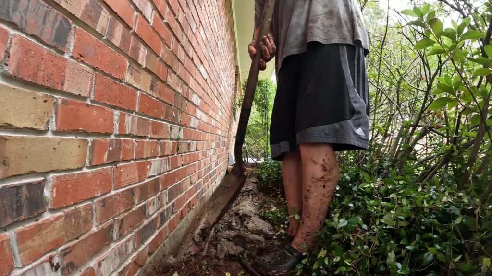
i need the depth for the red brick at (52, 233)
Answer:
about 64.5 cm
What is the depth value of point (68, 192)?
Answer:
about 68.1 cm
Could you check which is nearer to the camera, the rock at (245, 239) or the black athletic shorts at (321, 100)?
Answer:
the black athletic shorts
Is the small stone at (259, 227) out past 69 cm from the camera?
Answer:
yes
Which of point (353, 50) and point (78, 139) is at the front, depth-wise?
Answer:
point (78, 139)
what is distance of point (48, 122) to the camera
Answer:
about 63.4 cm
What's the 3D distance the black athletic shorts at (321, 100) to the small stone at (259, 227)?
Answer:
about 77.8 cm
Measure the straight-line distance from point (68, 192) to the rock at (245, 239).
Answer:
about 90.6 cm
